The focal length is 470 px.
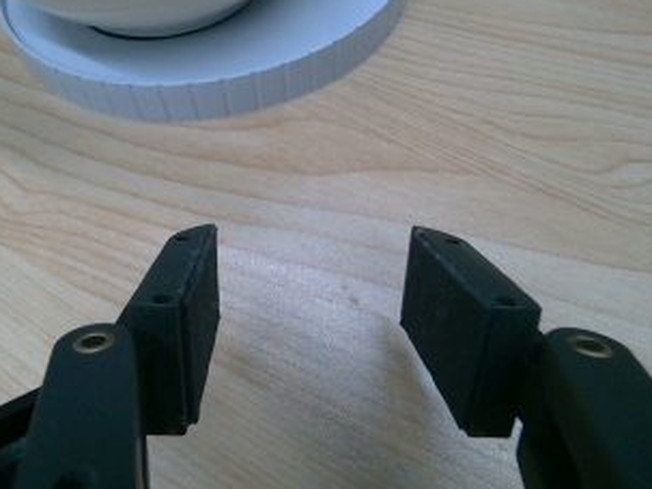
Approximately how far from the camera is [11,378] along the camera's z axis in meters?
0.109

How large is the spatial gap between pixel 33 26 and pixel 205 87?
0.254ft

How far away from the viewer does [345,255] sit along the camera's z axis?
130 millimetres

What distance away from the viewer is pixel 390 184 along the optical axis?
143 mm

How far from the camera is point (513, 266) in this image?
13.0 centimetres

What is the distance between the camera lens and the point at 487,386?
0.077 metres

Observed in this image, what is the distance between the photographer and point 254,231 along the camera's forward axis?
133 mm

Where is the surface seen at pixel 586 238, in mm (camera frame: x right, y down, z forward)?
(70, -2, 135)

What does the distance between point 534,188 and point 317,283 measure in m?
0.071

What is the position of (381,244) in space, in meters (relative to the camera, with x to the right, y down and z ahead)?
(0.015, 0.000, 0.132)

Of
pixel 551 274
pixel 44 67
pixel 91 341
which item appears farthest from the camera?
pixel 44 67

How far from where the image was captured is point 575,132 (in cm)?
15.5

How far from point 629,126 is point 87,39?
0.599 ft

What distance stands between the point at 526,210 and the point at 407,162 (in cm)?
3.6

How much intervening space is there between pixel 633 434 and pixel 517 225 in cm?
8.8

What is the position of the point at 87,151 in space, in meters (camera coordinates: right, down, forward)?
(-0.079, -0.031, 0.148)

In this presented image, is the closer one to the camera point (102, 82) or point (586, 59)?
point (102, 82)

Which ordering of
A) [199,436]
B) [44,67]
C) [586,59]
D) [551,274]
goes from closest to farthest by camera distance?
[199,436], [551,274], [44,67], [586,59]

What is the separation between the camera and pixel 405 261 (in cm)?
13.0

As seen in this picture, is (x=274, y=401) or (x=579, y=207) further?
(x=579, y=207)

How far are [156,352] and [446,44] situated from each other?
6.19 inches

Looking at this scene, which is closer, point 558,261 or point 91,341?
point 91,341

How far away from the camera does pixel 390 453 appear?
0.343 ft
